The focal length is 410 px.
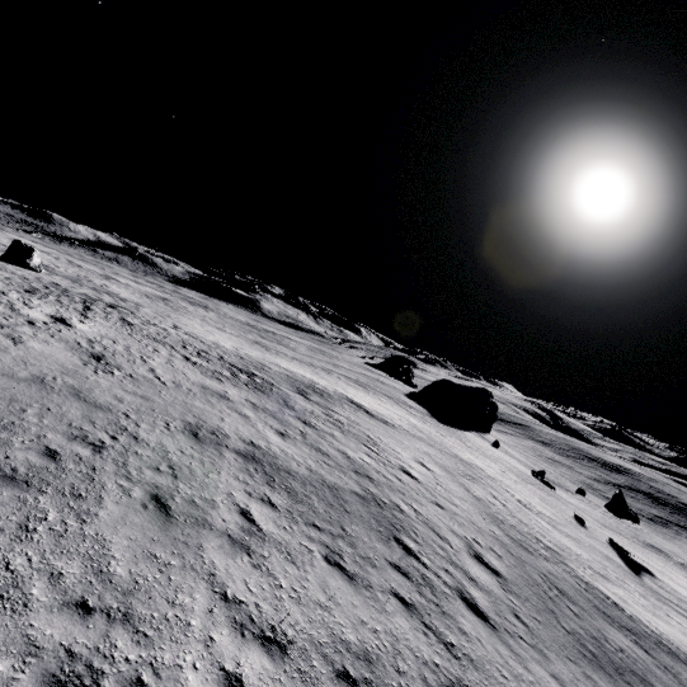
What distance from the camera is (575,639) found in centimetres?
1138

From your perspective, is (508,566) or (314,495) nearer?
(314,495)

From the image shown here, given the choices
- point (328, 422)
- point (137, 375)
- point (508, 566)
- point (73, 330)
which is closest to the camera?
point (508, 566)

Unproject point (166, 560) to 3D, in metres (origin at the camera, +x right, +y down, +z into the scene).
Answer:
(-2.97, 3.70, 6.81)

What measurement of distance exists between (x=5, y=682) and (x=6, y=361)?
9926 millimetres

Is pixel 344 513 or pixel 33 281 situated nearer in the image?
pixel 344 513

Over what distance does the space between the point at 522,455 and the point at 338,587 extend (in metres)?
70.4

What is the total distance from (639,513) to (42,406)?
81587 millimetres

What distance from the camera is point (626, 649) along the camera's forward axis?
12176mm

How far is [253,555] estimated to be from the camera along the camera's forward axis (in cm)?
798

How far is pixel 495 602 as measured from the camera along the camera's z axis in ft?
36.5

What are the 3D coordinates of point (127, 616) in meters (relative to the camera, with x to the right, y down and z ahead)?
(-2.95, 3.78, 5.52)

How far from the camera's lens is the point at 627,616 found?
14.7 meters

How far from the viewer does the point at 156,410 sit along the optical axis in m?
12.6

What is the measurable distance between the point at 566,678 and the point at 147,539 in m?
10.4

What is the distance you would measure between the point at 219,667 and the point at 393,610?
447 centimetres

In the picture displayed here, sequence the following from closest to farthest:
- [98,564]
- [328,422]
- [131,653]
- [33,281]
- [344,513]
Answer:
[131,653] < [98,564] < [344,513] < [328,422] < [33,281]

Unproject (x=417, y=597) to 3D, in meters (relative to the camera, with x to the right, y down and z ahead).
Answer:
(1.78, 6.15, 9.46)

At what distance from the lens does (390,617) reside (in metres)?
8.30

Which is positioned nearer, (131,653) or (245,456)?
(131,653)

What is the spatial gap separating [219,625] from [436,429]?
3443cm

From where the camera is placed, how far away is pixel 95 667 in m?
4.73

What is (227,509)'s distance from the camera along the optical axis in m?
9.04
